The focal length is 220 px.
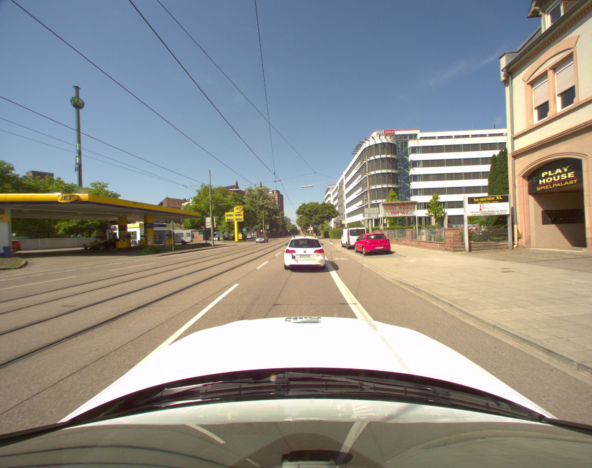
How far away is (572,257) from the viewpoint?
765cm

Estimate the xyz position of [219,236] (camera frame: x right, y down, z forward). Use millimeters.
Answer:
(-22007, 1064, 60122)

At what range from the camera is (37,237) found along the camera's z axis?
49.3 metres

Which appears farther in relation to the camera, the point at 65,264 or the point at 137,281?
the point at 65,264

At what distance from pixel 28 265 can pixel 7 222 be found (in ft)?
27.4

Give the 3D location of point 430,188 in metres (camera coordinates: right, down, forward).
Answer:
(28.88, -9.71, 49.19)

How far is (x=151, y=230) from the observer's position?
32.5m

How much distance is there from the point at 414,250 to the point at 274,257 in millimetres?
8944

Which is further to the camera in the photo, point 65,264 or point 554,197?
point 65,264

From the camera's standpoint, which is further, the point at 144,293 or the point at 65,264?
the point at 65,264

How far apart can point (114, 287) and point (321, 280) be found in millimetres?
6629

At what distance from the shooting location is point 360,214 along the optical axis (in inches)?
2168

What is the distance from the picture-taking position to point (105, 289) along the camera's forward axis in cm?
672

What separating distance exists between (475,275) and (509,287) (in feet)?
4.67

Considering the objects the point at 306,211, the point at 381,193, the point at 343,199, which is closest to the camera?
the point at 381,193

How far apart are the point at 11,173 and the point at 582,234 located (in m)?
84.9

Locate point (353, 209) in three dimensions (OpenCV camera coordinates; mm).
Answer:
(14967, -6274, 61708)

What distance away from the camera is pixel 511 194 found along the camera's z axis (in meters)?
11.8

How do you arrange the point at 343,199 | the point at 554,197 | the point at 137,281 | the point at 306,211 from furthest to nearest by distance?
the point at 343,199 → the point at 306,211 → the point at 554,197 → the point at 137,281

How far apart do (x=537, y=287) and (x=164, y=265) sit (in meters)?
14.9

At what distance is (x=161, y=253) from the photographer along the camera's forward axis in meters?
22.8

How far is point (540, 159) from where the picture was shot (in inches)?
399

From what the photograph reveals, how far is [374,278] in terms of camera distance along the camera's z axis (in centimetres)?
728
